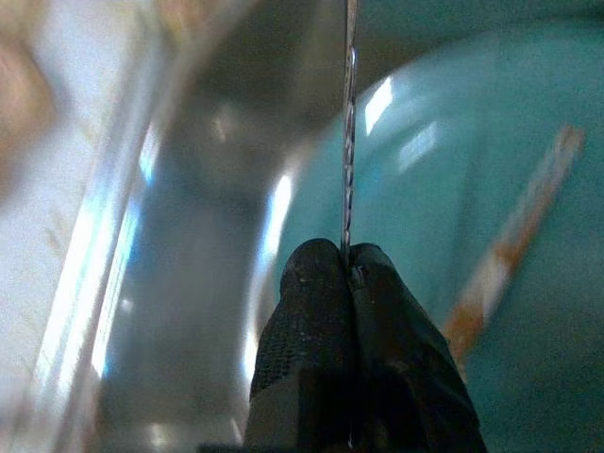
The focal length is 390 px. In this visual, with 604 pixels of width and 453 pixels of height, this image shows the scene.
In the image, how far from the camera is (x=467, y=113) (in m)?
0.205

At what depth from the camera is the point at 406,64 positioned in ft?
0.745

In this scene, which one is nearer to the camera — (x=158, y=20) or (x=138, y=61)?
(x=158, y=20)

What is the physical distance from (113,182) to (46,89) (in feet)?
0.345

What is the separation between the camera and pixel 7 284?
351mm

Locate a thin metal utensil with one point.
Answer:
(349,141)

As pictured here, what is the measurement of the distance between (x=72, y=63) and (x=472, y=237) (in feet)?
1.357

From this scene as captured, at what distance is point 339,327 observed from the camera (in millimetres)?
65

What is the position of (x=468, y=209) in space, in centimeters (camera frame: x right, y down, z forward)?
(8.2, -0.8, 19.0)

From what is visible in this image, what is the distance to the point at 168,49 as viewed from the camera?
38.1 cm

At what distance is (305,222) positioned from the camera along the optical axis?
0.252 metres

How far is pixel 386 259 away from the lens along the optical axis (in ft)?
0.278

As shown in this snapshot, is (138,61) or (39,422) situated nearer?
(39,422)

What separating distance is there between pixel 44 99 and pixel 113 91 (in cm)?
6.7

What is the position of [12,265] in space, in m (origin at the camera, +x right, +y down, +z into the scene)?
(-0.273, 0.037, 0.354)

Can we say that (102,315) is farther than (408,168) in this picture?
Yes

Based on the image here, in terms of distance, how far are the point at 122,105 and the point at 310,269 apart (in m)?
0.404

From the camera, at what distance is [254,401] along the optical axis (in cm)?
5.8
